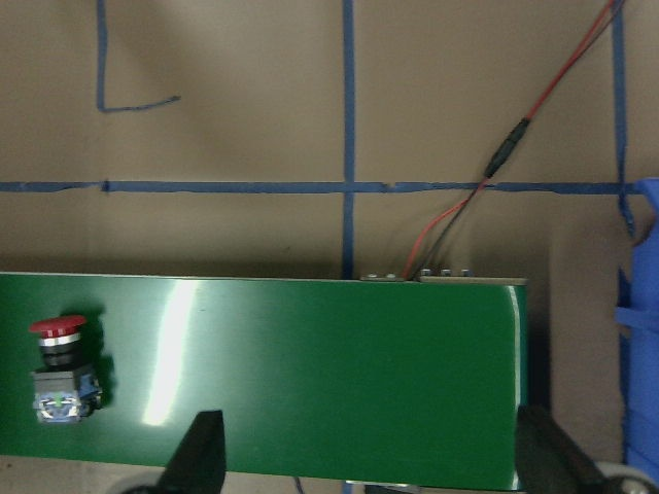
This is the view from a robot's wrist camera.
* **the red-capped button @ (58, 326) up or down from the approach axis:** Down.
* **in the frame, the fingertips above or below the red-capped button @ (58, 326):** Below.
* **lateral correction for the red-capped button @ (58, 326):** Left.
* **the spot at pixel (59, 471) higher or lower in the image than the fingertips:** Lower.
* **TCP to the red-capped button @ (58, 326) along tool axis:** 0.206 m.
